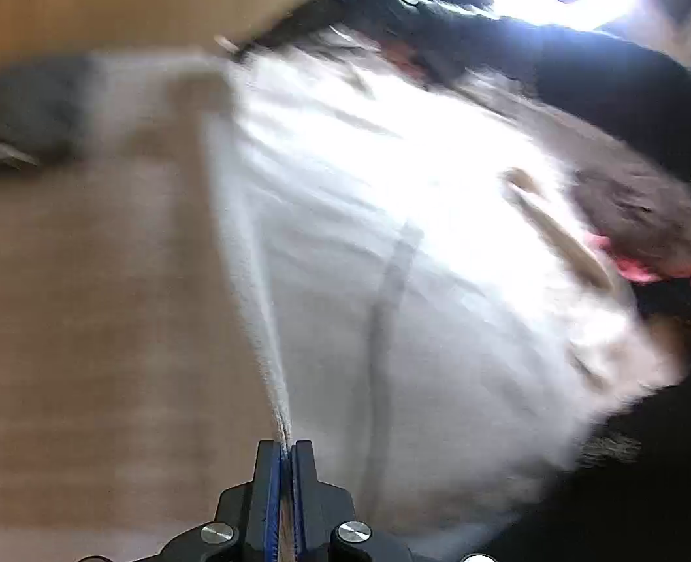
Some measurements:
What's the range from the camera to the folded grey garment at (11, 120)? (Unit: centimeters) 26.1 centimeters
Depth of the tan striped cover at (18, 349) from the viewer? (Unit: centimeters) 20.5 centimeters
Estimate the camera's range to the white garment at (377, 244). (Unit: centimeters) 34.0 centimeters
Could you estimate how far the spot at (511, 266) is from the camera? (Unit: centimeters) 39.3 centimeters
